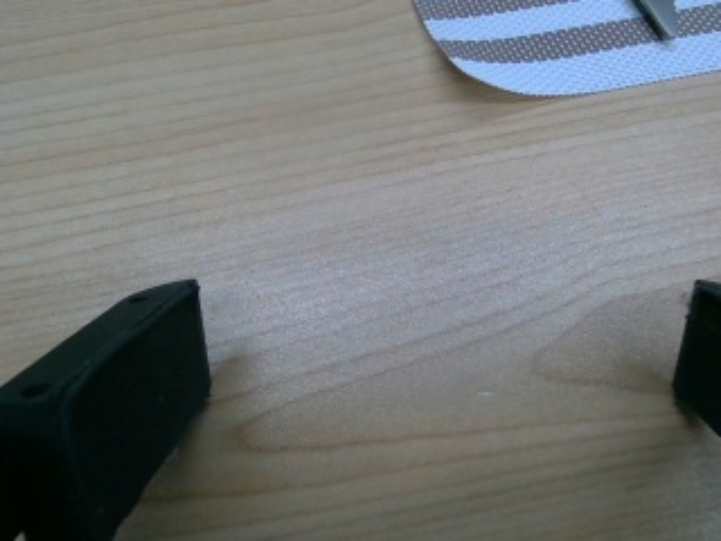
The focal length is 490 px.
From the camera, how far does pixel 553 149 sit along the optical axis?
12.1cm

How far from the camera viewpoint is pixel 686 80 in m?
0.13

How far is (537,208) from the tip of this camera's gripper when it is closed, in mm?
34

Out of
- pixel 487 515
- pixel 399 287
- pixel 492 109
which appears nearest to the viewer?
pixel 487 515

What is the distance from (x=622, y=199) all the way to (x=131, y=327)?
108 millimetres

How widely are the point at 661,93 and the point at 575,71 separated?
2.4 centimetres

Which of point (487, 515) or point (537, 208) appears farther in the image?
point (537, 208)

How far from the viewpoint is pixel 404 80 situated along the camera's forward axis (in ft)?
0.44

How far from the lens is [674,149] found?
119 mm

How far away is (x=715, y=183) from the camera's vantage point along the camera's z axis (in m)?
0.11

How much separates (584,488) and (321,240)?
0.07m

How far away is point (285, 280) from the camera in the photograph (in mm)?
110

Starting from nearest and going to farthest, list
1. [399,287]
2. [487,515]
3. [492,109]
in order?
[487,515] < [399,287] < [492,109]

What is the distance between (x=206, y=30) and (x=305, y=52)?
1.26 inches

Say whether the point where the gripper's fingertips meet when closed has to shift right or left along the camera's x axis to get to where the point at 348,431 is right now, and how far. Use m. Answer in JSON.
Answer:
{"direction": "left", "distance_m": 0.019}

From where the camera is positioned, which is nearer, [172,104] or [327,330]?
[327,330]

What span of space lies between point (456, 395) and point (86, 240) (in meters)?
0.09

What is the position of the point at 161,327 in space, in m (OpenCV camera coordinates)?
(-0.030, 0.009, 0.076)

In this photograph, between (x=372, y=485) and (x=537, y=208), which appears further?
(x=537, y=208)

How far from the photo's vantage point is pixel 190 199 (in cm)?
12.1

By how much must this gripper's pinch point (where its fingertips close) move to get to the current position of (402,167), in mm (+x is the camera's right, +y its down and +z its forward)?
(-6, -33, 9)

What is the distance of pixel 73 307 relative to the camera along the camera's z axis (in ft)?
0.36

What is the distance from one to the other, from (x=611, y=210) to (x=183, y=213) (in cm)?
10.2

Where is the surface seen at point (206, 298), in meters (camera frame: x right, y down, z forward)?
(-0.034, 0.006, 0.110)

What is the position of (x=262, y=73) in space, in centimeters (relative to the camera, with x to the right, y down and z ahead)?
(-2.7, -5.5, 13.9)

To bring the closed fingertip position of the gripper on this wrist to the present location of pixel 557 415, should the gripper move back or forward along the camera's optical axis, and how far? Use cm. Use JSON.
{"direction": "back", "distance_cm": 1.9}

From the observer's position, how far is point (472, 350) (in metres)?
0.10
